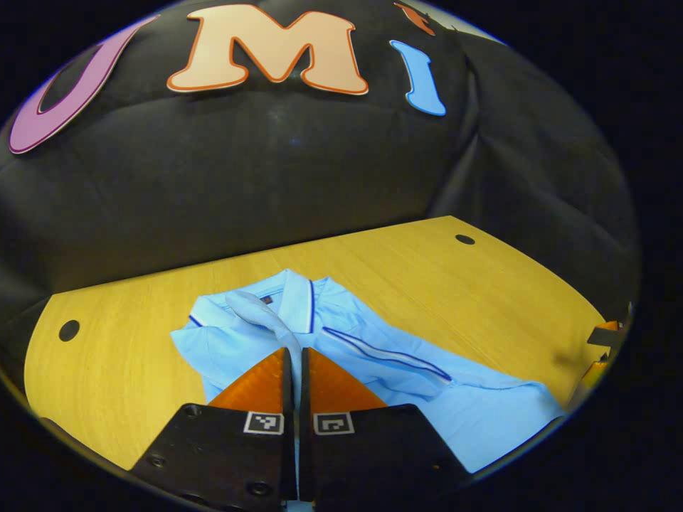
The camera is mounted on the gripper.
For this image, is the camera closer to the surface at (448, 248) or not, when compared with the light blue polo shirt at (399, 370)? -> no
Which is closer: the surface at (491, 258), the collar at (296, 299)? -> It looks like the collar at (296, 299) is nearer.
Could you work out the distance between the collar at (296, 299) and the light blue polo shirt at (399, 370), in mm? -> It's about 150 mm.
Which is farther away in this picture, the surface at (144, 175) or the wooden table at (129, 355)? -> The surface at (144, 175).
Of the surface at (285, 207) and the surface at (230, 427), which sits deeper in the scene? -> Looks like the surface at (285, 207).
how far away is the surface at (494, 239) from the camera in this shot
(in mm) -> Roughly 527 mm from the viewpoint.
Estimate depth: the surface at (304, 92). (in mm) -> 269 mm or so.
